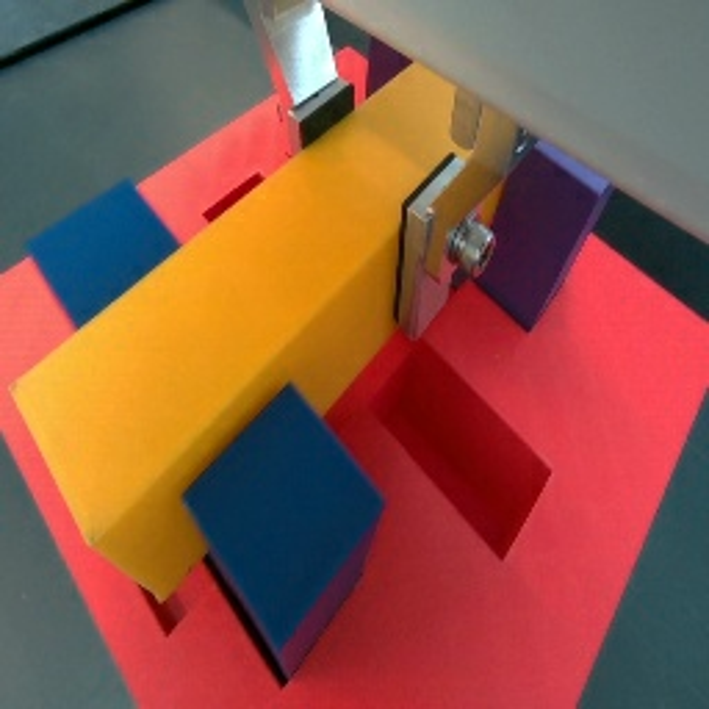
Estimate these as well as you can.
The spot at (20, 510) is at a depth of 19 cm.
Measured in 3D, the distance from the spot at (20, 510) to the spot at (250, 441) is 16 cm.
The spot at (378, 641) lies at roughly 13 cm from the camera.
The spot at (400, 613) and the spot at (378, 641) sit about 1 cm from each other.
By my estimate, the spot at (250, 333) is 10 cm from the camera.
From where the picture was taken, the spot at (408, 189) is about 12 cm away.
The distance from the camera to the spot at (250, 441) is 9 cm.
The range from the camera to the spot at (211, 580) is 14 cm.
